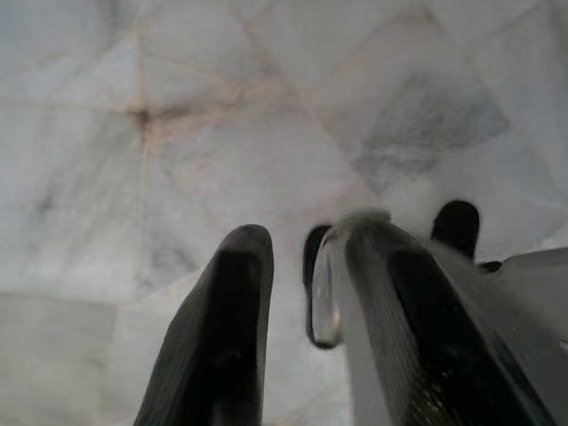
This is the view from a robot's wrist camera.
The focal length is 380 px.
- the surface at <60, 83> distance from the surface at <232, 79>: 29 centimeters
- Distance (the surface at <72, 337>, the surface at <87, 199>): 24 centimeters
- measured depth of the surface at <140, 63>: 63 centimeters
